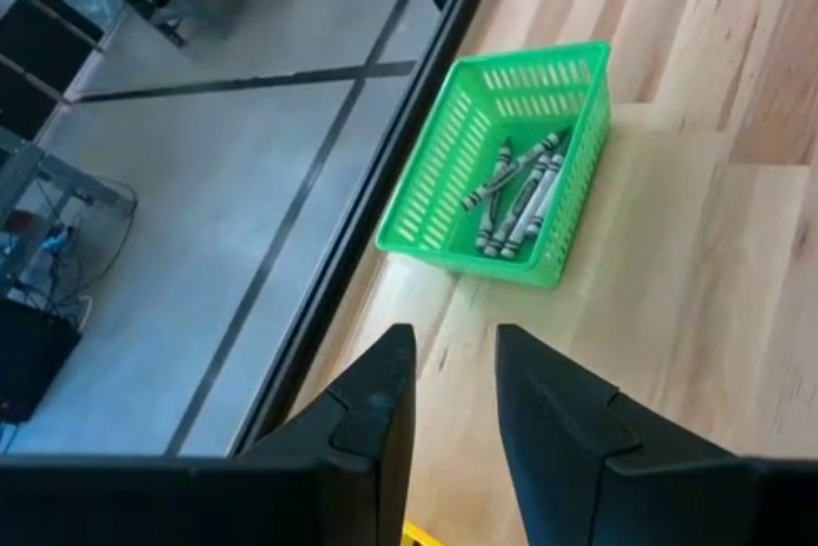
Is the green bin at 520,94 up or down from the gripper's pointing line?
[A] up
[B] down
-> A
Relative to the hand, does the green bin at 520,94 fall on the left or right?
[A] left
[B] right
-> B
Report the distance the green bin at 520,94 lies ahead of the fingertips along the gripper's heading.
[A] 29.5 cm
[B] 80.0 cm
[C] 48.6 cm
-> A
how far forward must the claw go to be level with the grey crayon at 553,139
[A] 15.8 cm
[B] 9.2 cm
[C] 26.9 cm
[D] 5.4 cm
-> C
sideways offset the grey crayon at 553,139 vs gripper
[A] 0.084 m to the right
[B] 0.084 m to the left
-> A
